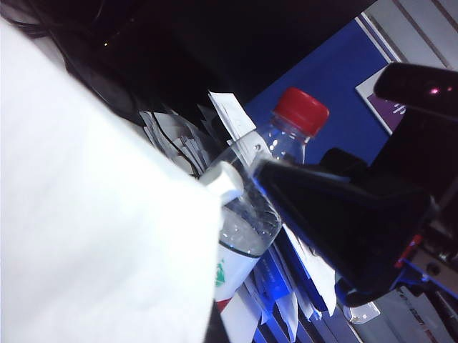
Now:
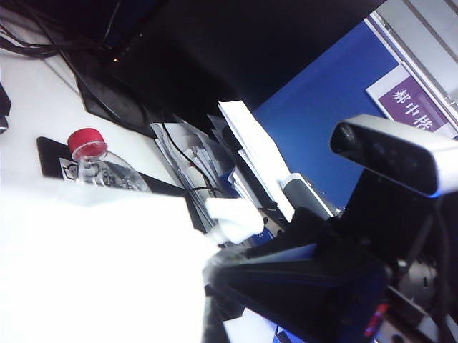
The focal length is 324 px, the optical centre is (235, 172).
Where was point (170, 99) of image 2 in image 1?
[160, 88]
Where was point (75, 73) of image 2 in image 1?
[64, 54]
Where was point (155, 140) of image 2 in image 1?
[144, 128]
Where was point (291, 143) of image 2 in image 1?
hidden
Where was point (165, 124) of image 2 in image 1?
[155, 113]
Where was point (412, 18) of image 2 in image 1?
[402, 20]
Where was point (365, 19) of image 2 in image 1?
[356, 18]
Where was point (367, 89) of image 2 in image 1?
[356, 87]
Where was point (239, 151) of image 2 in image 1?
[227, 141]
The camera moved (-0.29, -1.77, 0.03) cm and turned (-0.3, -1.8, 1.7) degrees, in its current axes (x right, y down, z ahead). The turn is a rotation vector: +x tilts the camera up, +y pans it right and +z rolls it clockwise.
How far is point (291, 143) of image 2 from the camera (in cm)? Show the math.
Same point in image 1: hidden, so can't triangulate
Depth by eye: about 72.1 cm
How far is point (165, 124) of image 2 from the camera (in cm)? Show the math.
Same point in image 1: (155, 113)
Lens distortion: small
Corrected for the turn = (155, 113) rotated by (0.3, 1.8, -1.7) degrees = (164, 114)
Shift in y = 114 - 124 = -10 px
Pixels from centre = 114 - 172 = -58 px
Depth = (focal length * move down - pixels from centre * move ahead) / shift = (324 * (-1.77) - (-58) * 0.03) / (-10) = (-573.48 - (-1.74)) / (-10) = -571.74 / (-10) = 57.2 cm
